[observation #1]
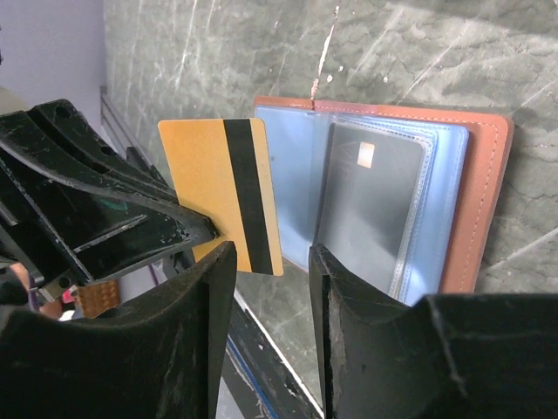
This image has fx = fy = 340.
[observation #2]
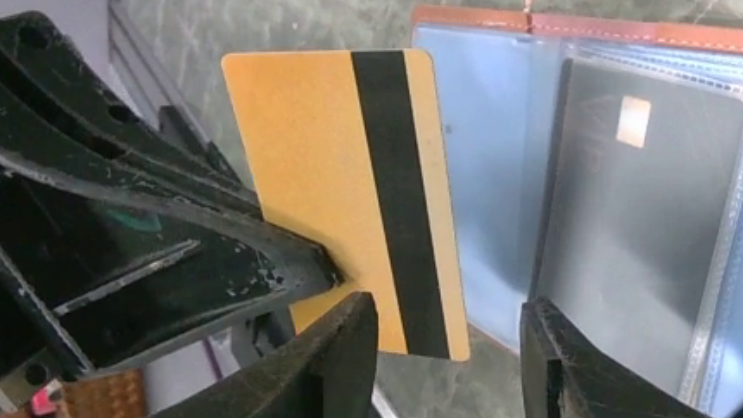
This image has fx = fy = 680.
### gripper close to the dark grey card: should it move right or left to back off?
Left

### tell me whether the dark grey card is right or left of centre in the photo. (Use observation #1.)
Right

